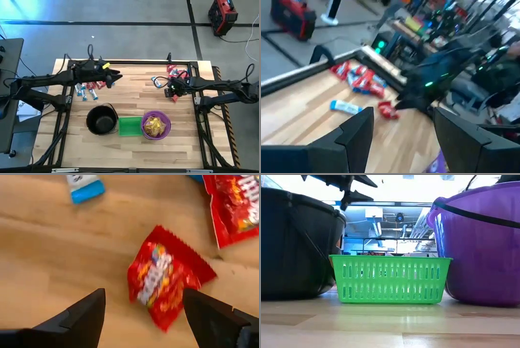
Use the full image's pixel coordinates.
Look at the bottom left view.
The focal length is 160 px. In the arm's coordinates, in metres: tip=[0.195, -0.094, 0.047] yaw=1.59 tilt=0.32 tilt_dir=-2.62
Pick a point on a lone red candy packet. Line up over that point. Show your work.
Lone red candy packet: at (167, 284)
Where the gripper would land: (150, 282)
Gap right in the picture ≈ 0.016 m
Gap up in the picture ≈ -0.002 m
Picture right, in the arm's axes = (cos(yaw), sin(yaw)) = (cos(1.59), sin(1.59)) = (-0.019, 1.000)
Picture up, in the arm's axes = (-sin(yaw), cos(yaw)) = (-1.000, -0.019)
Move = gap right · picture right + gap up · picture up = 0.016 · (-0.019, 1.000) + (-0.002) · (-1.000, -0.019) = (0.002, 0.016) m
Goal = tip + move = (0.195, -0.094) + (0.002, 0.016) = (0.197, -0.078) m
Length of the move = √(0.002² + 0.016²) = 0.016 m
Lined up already (within 0.02 m)? 0.016 < 0.02, so yes
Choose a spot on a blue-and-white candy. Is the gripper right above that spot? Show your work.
Blue-and-white candy: at (83, 187)
Where the gripper would land: (150, 282)
Gap right in the picture ≈ -0.068 m
Gap up in the picture ≈ 0.092 m
Picture right, in the arm's axes = (cos(yaw), sin(yaw)) = (cos(1.59), sin(1.59)) = (-0.019, 1.000)
Picture up, in the arm's axes = (-sin(yaw), cos(yaw)) = (-1.000, -0.019)
Move = gap right · picture right + gap up · picture up = -0.068 · (-0.019, 1.000) + 0.092 · (-1.000, -0.019) = (-0.091, -0.070) m
Goal = tip + move = (0.195, -0.094) + (-0.091, -0.070) = (0.104, -0.164) m
Length of the move = √((-0.091)² + (-0.070)²) = 0.115 m
Lined up (within 0.02 m)? 0.115 ≥ 0.02, so no
